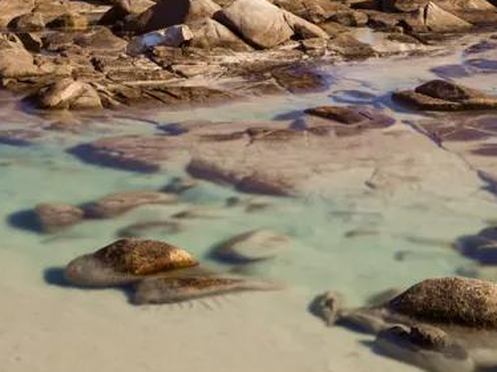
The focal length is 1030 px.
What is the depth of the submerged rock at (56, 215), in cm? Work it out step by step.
Edge pixels: (33, 213), (85, 213)
Actual span: about 31.4 cm
Span in the image = 85 - 33 = 52 px
Depth = focal length * actual span / span in the image = 1030 * 31.4 / 52 = 622.0 cm
